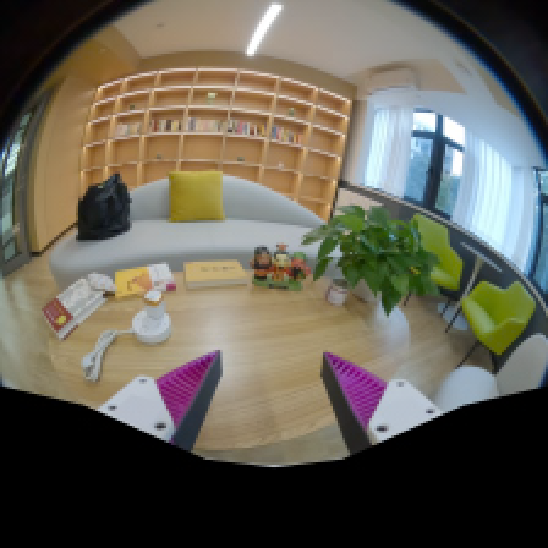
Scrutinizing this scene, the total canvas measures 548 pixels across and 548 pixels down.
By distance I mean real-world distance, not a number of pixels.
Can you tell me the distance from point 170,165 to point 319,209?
2.414 metres

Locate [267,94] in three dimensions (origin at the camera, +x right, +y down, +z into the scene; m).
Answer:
(-0.083, -2.312, 2.021)

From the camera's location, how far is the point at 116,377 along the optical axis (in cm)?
29.9

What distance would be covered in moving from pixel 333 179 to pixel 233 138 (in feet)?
5.355

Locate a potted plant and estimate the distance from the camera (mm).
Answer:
(373, 253), 575 mm

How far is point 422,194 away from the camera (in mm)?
2287

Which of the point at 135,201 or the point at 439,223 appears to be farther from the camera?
the point at 439,223

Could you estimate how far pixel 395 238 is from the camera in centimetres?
57.4

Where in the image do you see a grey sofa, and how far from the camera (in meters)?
[209,233], 1.187 meters

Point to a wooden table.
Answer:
(258,343)

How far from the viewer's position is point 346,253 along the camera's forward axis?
27.64 inches

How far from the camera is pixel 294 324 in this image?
56.9 cm

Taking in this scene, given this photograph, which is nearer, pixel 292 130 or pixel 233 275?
pixel 233 275

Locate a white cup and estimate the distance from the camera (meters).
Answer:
[155, 307], 0.418 meters

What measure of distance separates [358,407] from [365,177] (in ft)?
11.449

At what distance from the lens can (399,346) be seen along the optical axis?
0.539 m

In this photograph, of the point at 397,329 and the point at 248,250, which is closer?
the point at 397,329

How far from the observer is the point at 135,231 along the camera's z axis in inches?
41.75

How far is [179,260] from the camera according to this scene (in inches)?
38.21

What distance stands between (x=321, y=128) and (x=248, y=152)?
1.125 m

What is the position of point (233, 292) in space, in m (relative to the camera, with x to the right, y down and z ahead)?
(-0.125, 0.059, 0.650)
